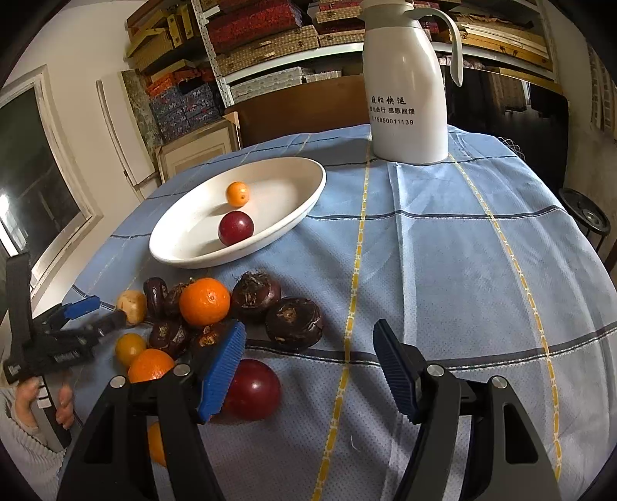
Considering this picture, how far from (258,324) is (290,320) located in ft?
0.133

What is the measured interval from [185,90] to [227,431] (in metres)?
1.702

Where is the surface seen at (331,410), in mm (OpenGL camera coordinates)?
(13, -89, -123)

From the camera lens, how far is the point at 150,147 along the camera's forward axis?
118.5 centimetres

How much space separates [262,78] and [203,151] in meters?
0.523

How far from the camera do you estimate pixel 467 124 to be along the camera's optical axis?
0.937 meters

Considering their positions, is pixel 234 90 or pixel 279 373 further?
pixel 234 90

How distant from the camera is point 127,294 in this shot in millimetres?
195

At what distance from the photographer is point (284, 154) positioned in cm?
49.1

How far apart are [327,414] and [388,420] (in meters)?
0.037

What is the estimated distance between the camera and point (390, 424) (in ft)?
0.348

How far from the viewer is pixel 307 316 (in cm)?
15.5

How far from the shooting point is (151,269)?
0.285 meters

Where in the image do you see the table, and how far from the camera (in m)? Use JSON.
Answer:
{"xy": [444, 251], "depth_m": 0.191}

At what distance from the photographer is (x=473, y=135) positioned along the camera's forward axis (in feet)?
1.209

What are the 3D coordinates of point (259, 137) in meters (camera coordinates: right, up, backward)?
(-0.264, 0.654, -1.099)

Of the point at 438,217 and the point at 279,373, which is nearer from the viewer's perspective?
the point at 279,373

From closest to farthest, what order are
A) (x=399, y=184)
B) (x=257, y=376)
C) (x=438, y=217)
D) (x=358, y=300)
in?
(x=257, y=376) < (x=358, y=300) < (x=438, y=217) < (x=399, y=184)
